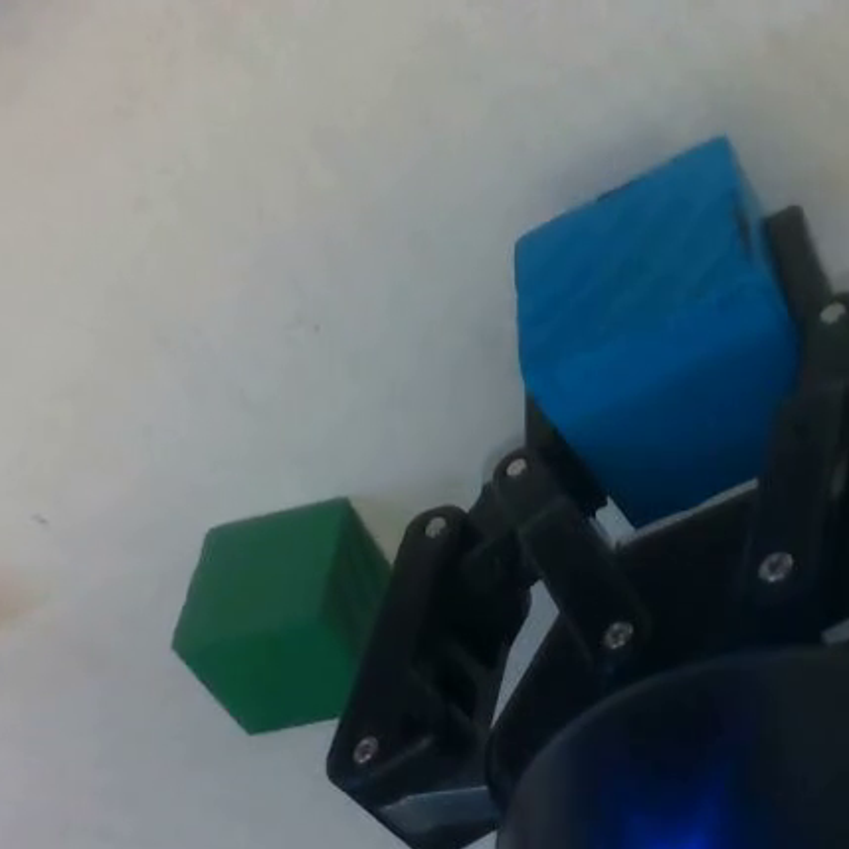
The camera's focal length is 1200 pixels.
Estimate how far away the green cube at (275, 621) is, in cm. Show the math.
Physical size ≈ 7.2 cm
Edge pixels: (242, 723), (314, 505)
Size in pixels = √((314 − 242)² + (723 − 505)²) = 230 px
Depth = focal length × physical size ÷ size in pixels = 1200 × 7.2 ÷ 230 = 37.6 cm
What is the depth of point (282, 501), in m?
0.384
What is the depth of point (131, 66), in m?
0.283
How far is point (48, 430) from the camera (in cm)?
36.4
